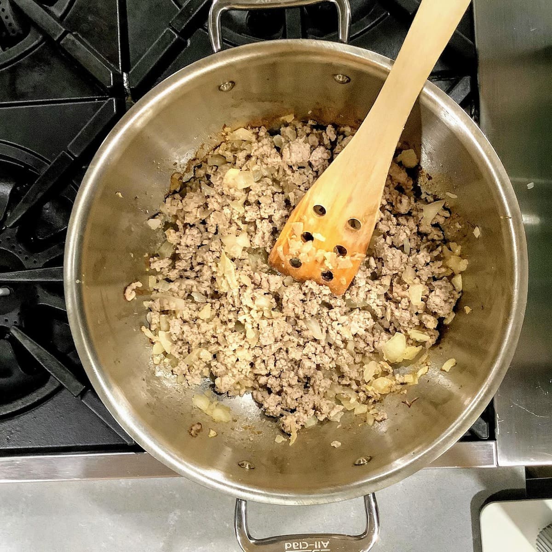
**Question:** Estimate the camera's range to the browned ground meat located at (284, 311). (in centimetres)
**Answer:** 48.5 centimetres

**Question:** How far does the wooden spatula head located at (325, 234) lie from the point of view of this shot? (in centimetres)
**Answer:** 46.3 centimetres

**Question:** Distance from the browned ground meat located at (284, 311) to the wooden spatula head located at (325, 234)? (in centimetres)
**Answer:** 6.2 centimetres

**Question:** Estimate, in the real 3D scene, the distance from the point at (466, 132) to the point at (77, 168). (in centimetres)
**Answer:** 25.7 centimetres

**Question:** Depth to the point at (307, 228), please. (in centimetres)
**Answer:** 46.3 centimetres

**Question:** How far away from the viewer does the point at (76, 3) sit? (in centimetres)
**Answer:** 48.7 centimetres

